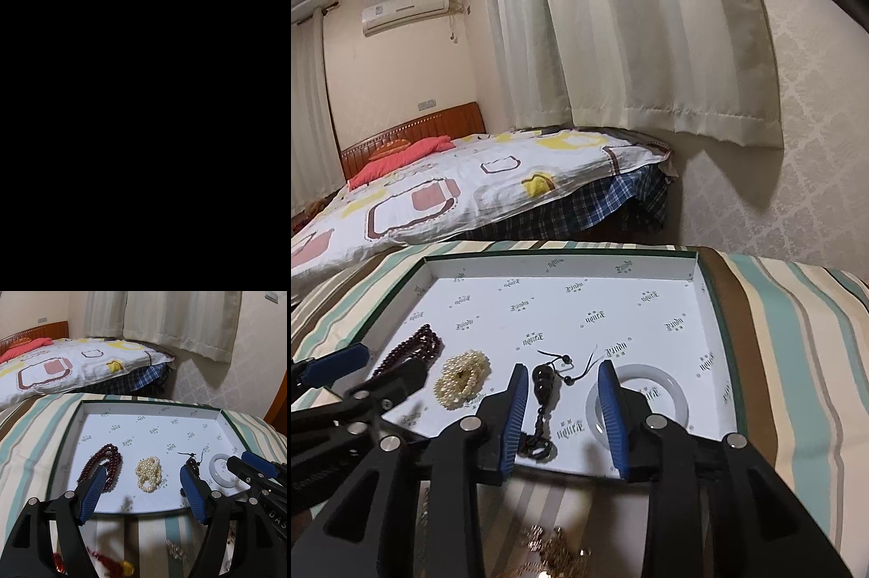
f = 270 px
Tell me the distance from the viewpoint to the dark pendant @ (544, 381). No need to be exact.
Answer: 7 inches
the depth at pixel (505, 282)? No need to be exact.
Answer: 12 inches
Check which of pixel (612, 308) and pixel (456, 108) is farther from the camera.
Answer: Pixel (456, 108)
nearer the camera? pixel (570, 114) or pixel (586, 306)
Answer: Pixel (586, 306)
